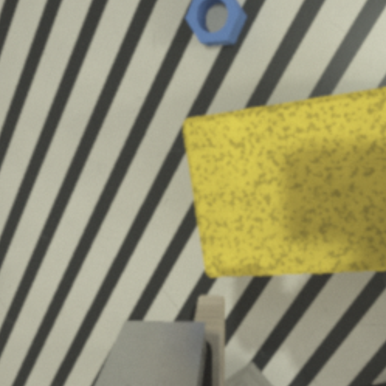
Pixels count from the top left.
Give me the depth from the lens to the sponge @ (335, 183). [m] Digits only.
0.152

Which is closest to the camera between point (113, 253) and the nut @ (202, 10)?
nut @ (202, 10)

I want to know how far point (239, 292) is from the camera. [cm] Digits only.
20.7

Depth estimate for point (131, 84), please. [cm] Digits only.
21.1

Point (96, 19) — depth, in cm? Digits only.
21.2

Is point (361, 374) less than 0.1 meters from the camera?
no

